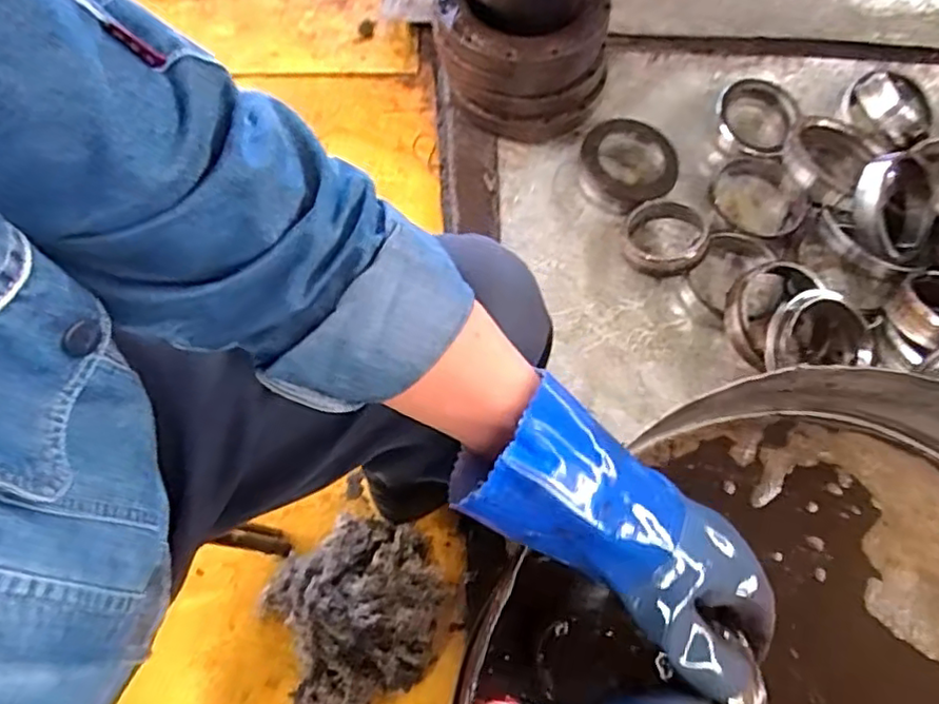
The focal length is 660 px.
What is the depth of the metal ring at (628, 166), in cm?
98.4
